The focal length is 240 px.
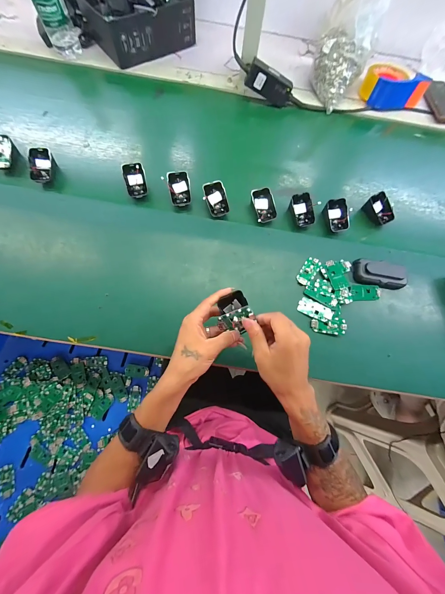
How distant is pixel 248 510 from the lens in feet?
0.855

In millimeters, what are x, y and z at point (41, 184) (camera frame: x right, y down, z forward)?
(-402, -249, 527)

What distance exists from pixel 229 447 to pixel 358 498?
0.223 meters

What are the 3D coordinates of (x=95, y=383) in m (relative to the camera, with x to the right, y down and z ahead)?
(-0.332, 0.224, 0.618)

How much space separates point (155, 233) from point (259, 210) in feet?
0.764

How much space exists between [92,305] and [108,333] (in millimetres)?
62

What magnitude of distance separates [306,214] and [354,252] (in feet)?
0.436

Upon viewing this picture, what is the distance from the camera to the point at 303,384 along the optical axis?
1.057 feet

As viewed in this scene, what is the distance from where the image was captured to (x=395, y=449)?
31.06 inches

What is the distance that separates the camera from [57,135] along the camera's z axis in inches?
21.86

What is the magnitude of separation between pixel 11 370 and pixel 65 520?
0.533 meters

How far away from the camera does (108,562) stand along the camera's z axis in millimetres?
195

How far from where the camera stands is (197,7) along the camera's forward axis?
71.2cm

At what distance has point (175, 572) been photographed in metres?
0.182

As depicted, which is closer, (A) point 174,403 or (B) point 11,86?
(A) point 174,403

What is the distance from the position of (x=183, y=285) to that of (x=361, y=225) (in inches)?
16.85

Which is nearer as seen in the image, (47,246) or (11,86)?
(47,246)

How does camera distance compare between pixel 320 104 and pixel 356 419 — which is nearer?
pixel 320 104

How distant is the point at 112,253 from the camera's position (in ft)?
1.605

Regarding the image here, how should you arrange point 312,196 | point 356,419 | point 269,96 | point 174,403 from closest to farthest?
point 174,403 → point 269,96 → point 312,196 → point 356,419

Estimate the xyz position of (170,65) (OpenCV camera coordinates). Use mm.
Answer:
(-140, -628, 645)

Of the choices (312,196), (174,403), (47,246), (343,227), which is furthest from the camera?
(312,196)

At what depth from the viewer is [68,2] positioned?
0.630 meters
